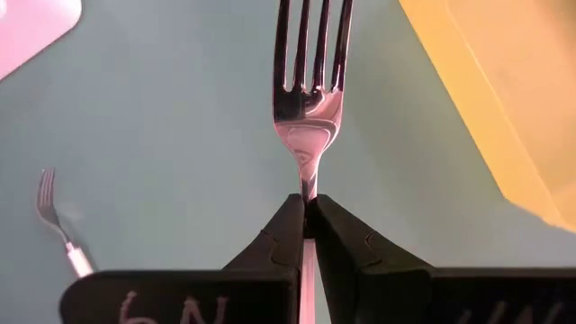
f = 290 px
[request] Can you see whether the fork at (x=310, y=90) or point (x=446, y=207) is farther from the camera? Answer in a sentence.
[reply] Comparing how far the fork at (x=310, y=90) and point (x=446, y=207) are from the camera, the farther is point (x=446, y=207).
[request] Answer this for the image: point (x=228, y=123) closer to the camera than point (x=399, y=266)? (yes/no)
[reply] No.
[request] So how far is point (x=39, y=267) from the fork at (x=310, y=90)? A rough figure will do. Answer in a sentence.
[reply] The straight-line distance between point (x=39, y=267) and the fork at (x=310, y=90) is 35 cm.
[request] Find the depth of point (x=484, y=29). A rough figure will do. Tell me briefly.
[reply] Point (x=484, y=29) has a depth from the camera of 26 cm.
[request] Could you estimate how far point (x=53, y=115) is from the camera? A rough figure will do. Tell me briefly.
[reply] Point (x=53, y=115) has a depth from the camera of 30 cm.
